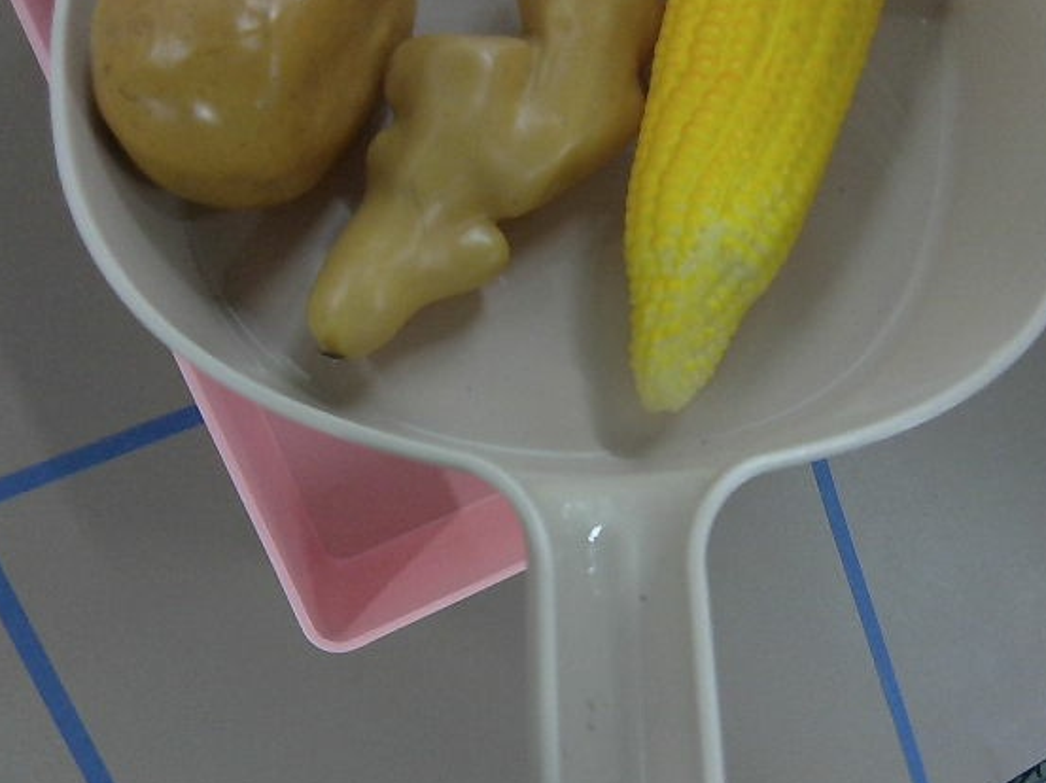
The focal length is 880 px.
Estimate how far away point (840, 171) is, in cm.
21.0
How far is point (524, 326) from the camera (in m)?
0.197
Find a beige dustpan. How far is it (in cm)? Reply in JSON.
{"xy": [627, 640], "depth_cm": 13.3}
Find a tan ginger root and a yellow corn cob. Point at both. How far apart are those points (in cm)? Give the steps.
Tan ginger root: pixel (468, 167), depth ≈ 17.5 cm
Yellow corn cob: pixel (749, 167), depth ≈ 17.4 cm
Difference in the image plane ≈ 5.6 cm
Depth difference = 17.5 - 17.4 = 0.1 cm
Total distance = sqrt(difference in the image plane^2 + depth difference^2) = sqrt(5.6^2 + 0.1^2) = 5.6 cm
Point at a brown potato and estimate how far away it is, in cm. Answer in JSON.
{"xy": [241, 74], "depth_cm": 16.0}
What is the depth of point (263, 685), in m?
0.428
